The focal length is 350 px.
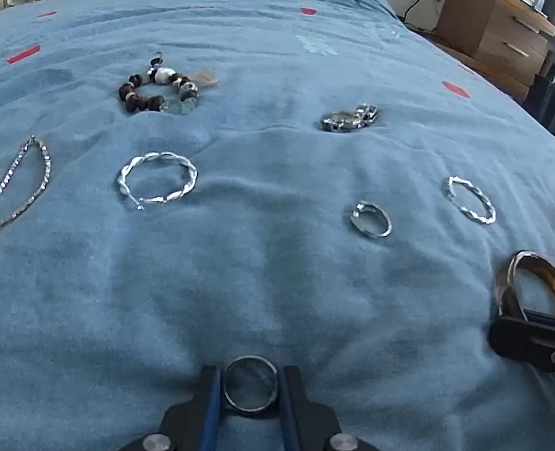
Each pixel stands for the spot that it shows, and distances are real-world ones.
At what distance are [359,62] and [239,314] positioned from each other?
37.0 cm

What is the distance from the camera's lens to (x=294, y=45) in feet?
1.25

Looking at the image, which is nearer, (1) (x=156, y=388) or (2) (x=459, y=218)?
(1) (x=156, y=388)

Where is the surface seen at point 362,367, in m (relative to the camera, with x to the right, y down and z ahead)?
(0.031, 0.049, 0.114)

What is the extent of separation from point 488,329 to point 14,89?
1.200ft

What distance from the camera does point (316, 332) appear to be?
0.12m

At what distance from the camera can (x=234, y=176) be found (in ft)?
0.57

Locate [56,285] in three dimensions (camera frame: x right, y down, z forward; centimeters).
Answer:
(-8.6, 2.0, 11.6)

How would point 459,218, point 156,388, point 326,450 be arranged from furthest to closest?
point 459,218, point 156,388, point 326,450

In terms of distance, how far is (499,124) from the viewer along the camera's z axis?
0.36 meters

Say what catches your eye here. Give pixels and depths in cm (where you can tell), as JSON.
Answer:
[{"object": "chain bracelet", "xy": [351, 118]}, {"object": "blue bedspread", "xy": [256, 254], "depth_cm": 14.1}, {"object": "beaded bracelet", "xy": [156, 91]}, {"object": "small silver ring", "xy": [250, 384]}, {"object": "twisted silver bangle", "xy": [157, 178]}]

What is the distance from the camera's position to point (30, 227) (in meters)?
0.13

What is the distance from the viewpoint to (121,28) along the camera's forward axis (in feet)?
1.19

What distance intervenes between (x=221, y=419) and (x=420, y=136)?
0.805 ft

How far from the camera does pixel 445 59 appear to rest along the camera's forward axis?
62.3cm

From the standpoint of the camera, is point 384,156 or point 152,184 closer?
point 152,184

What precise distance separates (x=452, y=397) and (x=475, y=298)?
53mm

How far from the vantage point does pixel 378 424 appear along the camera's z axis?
3.96 inches
